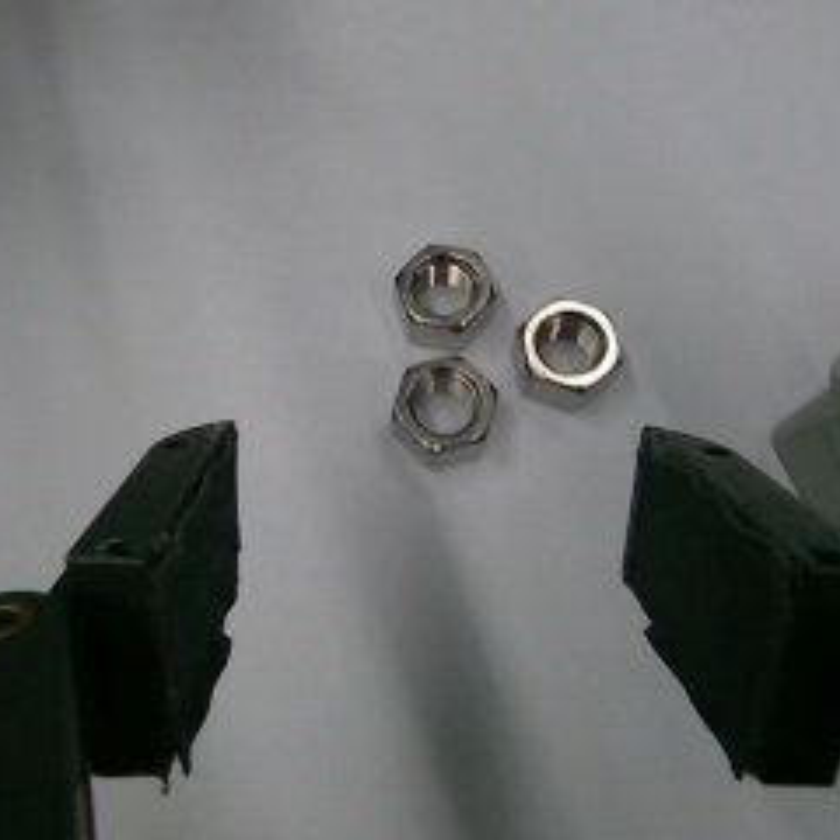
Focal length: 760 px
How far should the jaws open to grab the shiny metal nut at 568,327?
2.1 cm

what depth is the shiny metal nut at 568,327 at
17.3 cm

